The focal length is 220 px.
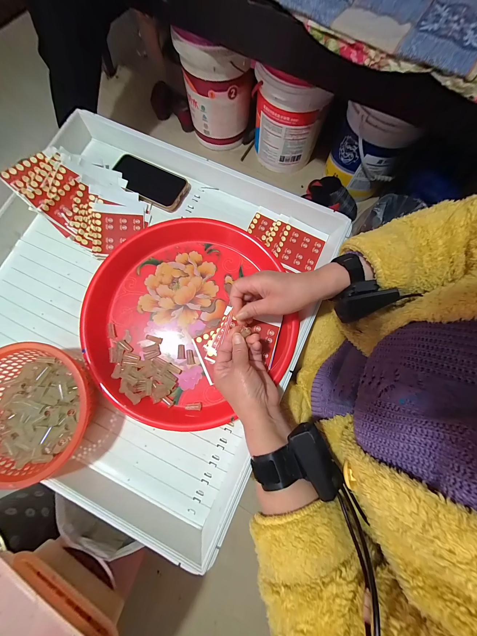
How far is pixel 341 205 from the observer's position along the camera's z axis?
0.895 metres

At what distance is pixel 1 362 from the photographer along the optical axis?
31.0cm

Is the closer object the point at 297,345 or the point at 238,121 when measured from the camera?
the point at 297,345

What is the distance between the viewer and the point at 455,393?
161 mm

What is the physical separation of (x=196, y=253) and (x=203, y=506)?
0.409 meters

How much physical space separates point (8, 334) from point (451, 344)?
0.600 m

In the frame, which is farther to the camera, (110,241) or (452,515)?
(110,241)

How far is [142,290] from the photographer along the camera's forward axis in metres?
0.380

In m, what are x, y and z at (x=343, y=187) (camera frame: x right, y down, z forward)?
(0.432, -0.537, 0.888)

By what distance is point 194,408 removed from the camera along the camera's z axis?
339mm

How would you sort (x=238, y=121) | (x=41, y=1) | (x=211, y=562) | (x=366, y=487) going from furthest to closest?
(x=238, y=121) → (x=41, y=1) → (x=211, y=562) → (x=366, y=487)

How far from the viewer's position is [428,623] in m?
0.140

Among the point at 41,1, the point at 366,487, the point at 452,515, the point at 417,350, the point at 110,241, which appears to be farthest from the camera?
the point at 41,1

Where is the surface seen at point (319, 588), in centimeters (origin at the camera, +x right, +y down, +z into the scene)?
(7.2, 23.8, 19.0)

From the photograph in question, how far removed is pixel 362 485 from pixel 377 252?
0.782 ft

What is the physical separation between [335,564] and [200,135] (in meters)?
1.441

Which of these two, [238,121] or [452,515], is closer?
[452,515]

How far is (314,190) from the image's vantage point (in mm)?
934

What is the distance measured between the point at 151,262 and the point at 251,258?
0.594ft

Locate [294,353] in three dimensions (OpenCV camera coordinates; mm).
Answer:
(87, 56, 335)

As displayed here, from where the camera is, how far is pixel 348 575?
195mm

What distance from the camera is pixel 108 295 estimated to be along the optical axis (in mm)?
366

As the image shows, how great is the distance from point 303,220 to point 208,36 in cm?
81.2
